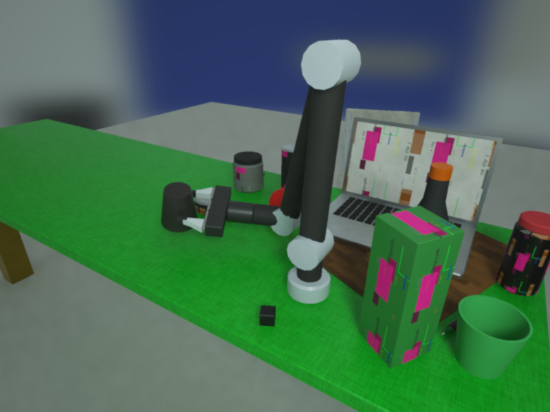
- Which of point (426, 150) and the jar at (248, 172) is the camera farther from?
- The jar at (248, 172)
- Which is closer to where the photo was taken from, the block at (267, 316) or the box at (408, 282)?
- The box
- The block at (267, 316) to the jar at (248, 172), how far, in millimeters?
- 482 mm
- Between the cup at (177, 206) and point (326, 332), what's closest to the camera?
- Point (326, 332)
